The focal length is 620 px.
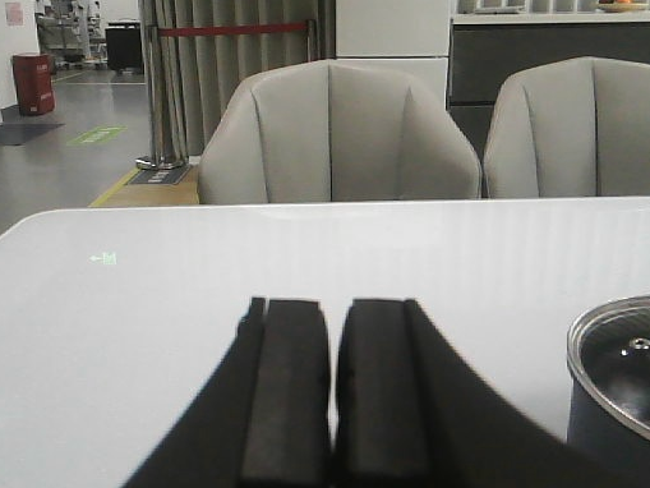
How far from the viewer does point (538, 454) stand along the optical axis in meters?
0.070

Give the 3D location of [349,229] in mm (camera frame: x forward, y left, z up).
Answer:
(782, -30, 18)

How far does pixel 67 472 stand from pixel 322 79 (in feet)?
2.923

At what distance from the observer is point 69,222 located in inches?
32.14

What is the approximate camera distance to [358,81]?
45.24 inches

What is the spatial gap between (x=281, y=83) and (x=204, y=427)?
1.097 meters

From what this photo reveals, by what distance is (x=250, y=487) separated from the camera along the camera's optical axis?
2.85 inches

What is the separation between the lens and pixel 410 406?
0.087m

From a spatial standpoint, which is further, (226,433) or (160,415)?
(160,415)

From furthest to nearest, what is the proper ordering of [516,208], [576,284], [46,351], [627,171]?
[627,171] > [516,208] > [576,284] > [46,351]

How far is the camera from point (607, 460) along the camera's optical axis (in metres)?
0.308

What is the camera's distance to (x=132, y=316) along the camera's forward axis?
0.579 meters

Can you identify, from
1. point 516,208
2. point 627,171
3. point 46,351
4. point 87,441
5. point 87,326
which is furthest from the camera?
point 627,171

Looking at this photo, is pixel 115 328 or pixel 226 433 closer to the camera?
pixel 226 433

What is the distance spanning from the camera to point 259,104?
43.55 inches

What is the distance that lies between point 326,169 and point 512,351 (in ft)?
2.297

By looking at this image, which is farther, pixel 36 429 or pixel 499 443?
pixel 36 429

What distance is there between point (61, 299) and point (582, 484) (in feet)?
2.018

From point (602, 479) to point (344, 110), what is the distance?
1114 mm

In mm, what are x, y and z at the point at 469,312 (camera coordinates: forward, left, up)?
(576, -131, -62)

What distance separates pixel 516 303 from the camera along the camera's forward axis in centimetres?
59.0

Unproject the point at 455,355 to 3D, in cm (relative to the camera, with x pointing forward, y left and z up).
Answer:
(9.2, -1.9, -1.6)

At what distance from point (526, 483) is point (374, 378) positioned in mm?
29
